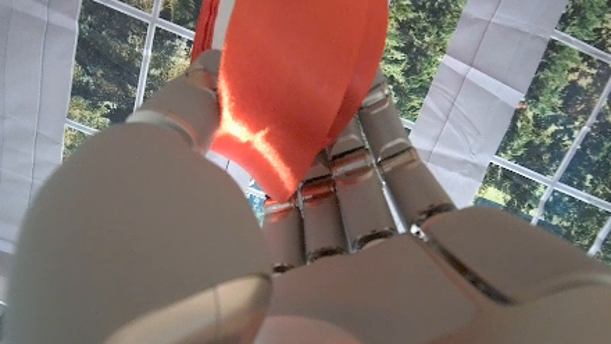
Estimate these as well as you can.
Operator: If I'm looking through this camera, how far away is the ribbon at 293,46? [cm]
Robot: Somewhere near 9.2 centimetres.
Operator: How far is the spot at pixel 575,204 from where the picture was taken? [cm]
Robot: Looks like 59.7 centimetres.
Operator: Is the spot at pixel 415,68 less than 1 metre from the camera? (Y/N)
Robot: Y
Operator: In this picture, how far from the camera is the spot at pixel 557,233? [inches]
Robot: Approximately 23.9 inches.
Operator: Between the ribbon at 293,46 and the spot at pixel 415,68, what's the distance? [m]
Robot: Around 0.477 metres, point to point.
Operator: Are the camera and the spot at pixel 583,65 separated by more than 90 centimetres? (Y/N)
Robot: N
